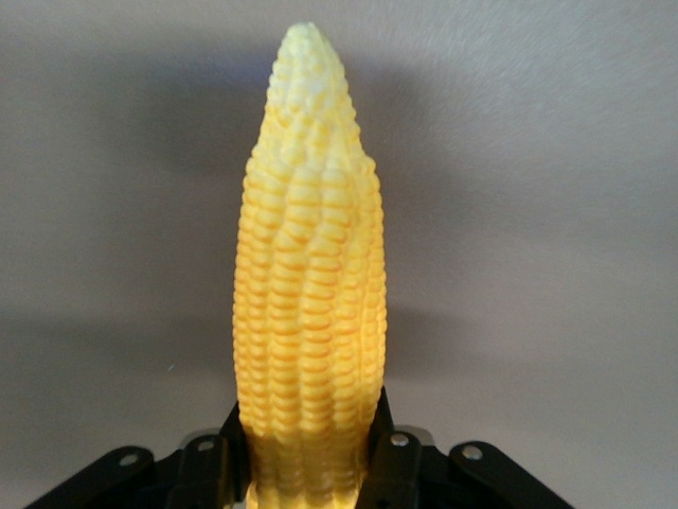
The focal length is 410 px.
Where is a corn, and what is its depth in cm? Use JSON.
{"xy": [309, 308], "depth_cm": 10.9}
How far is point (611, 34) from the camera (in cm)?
12.1
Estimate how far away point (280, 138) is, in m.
0.103
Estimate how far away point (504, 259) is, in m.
0.153
